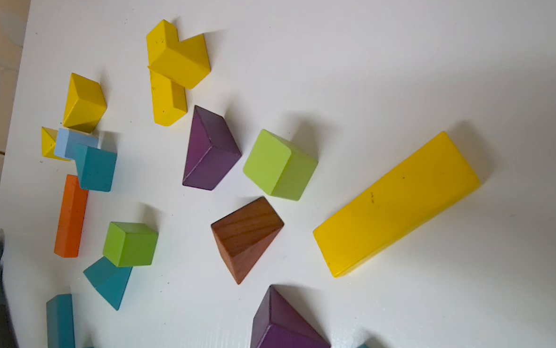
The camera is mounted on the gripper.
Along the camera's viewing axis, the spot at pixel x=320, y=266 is 19.5 centimeters out.
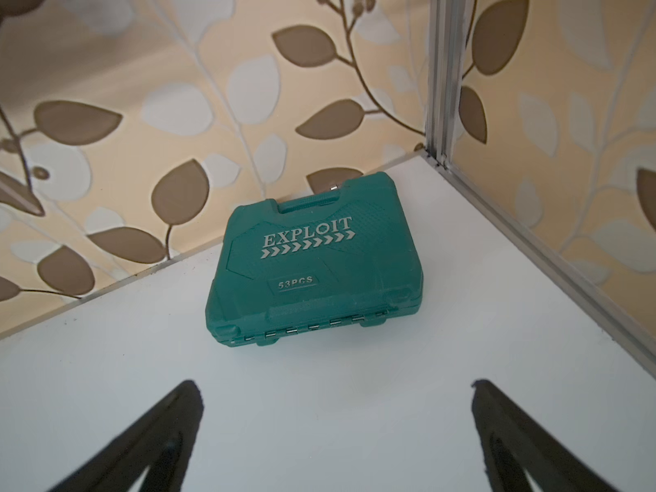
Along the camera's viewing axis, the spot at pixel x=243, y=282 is 32.9 centimeters out.
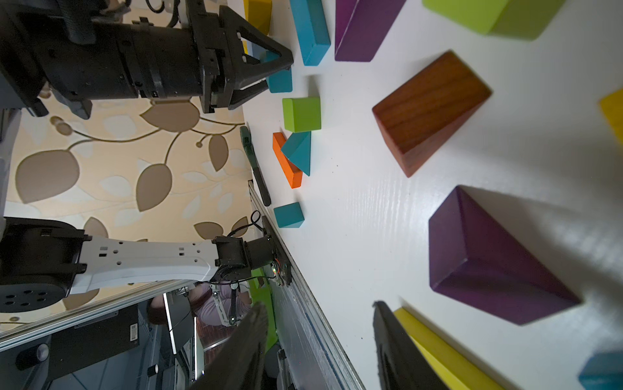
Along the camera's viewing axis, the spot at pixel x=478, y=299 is 9.3 centimeters out.
